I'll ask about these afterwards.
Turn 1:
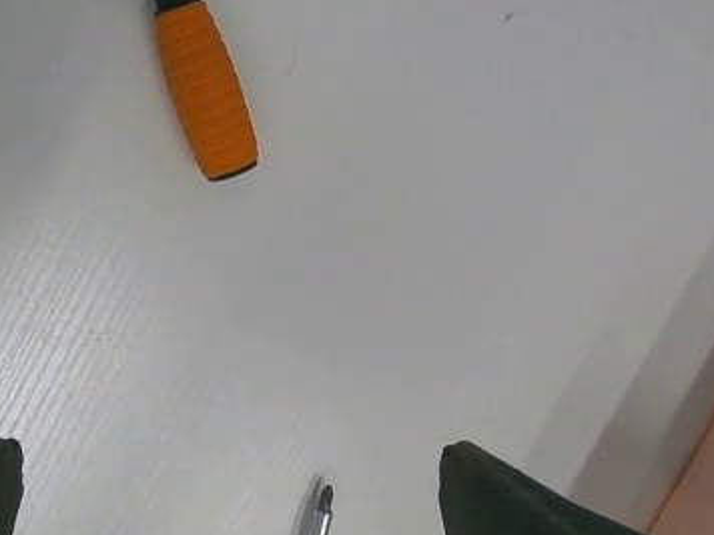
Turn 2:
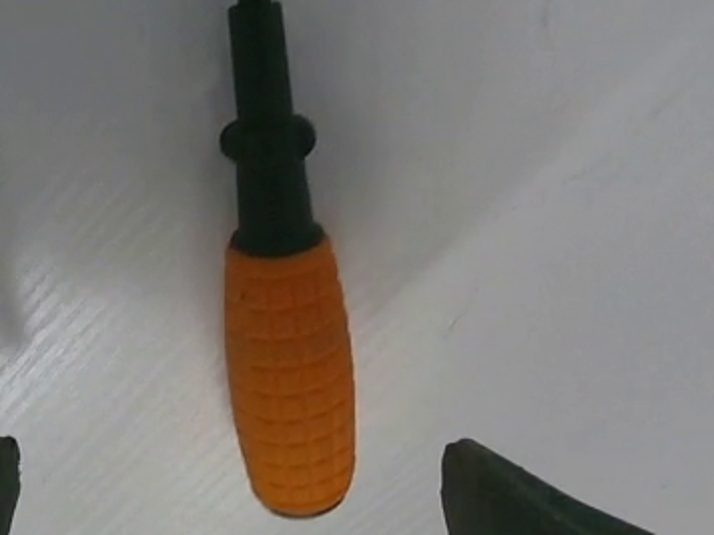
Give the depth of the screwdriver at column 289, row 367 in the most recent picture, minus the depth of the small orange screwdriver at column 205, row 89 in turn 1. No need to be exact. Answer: -13 centimeters
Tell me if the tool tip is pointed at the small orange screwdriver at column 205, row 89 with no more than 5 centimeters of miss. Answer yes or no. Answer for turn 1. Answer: Yes
